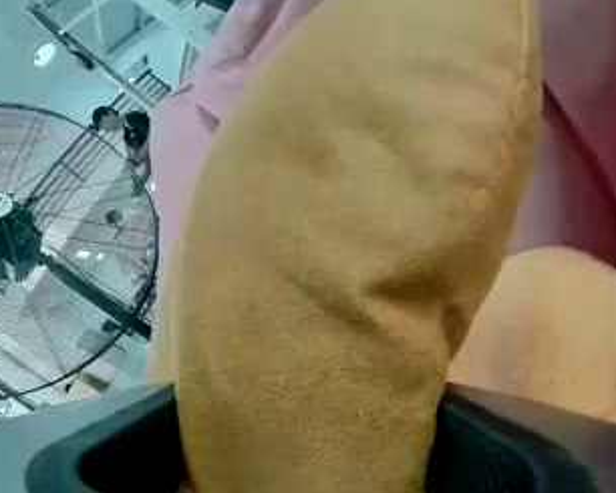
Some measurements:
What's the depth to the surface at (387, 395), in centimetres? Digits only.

6.5

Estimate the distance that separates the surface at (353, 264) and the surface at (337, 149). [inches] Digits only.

1.1

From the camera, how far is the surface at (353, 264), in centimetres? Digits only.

6.4

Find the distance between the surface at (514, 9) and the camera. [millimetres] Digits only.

60

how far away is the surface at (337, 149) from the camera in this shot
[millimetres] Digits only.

70

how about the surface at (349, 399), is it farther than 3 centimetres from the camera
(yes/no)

Yes.

